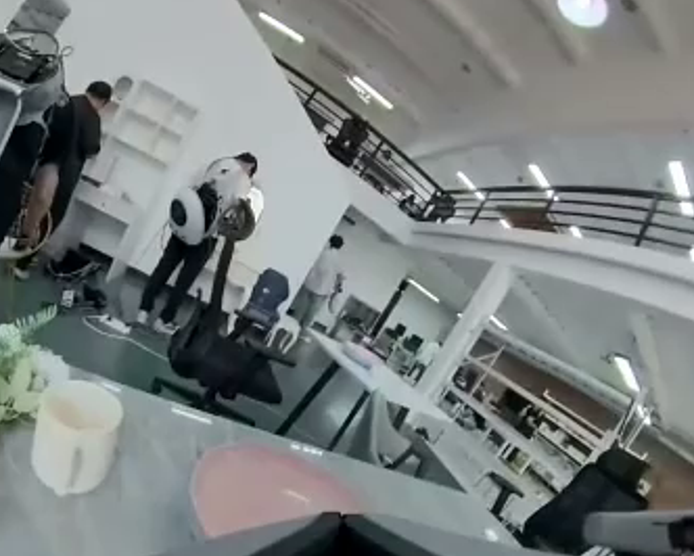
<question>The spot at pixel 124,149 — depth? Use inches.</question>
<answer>about 110.9in</answer>
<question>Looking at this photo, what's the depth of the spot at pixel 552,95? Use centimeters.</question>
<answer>about 467.9cm</answer>
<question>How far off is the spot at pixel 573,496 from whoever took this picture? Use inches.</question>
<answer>about 46.5in</answer>
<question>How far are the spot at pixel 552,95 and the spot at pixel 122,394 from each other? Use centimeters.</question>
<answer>about 661.2cm</answer>
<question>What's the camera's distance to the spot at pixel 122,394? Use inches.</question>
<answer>about 15.7in</answer>
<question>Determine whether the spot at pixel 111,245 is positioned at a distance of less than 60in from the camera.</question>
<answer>no</answer>
